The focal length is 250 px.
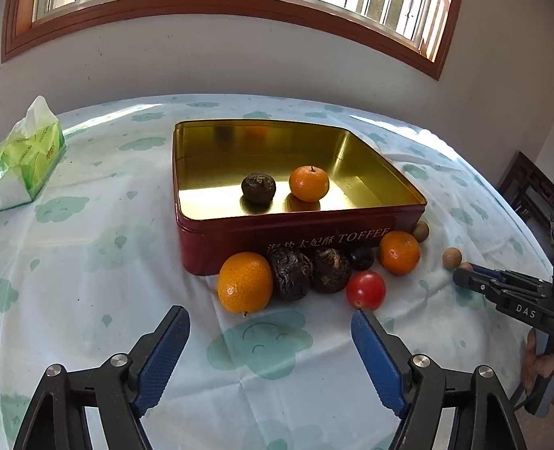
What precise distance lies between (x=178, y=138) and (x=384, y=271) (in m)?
0.258

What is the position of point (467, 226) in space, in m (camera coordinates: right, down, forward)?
(0.305, -0.003, 0.316)

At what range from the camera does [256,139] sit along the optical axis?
31.0cm

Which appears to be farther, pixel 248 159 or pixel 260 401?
pixel 248 159

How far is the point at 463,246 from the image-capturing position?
0.249 meters

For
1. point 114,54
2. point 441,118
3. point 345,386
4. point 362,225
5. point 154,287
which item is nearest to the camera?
point 345,386

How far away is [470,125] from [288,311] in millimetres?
1416

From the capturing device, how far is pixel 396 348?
0.075 meters

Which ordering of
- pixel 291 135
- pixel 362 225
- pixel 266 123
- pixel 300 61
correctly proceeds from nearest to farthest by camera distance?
pixel 362 225, pixel 266 123, pixel 291 135, pixel 300 61

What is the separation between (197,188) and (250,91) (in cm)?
53.3

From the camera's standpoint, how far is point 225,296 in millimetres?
141

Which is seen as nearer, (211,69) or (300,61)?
(211,69)

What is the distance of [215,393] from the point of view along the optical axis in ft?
0.373

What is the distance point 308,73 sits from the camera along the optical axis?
0.656 meters

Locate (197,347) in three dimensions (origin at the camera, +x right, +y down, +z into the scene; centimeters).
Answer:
(-4.8, 7.3, 13.2)

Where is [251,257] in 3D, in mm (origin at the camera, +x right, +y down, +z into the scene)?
(-16, 20, 153)

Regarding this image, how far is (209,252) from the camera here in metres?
0.161

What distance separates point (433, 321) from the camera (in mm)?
174

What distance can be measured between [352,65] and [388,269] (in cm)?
73.9

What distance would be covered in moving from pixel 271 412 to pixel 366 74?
0.904m

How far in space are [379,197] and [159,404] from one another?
308 mm

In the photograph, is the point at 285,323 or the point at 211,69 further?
the point at 211,69

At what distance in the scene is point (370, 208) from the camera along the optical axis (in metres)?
0.189
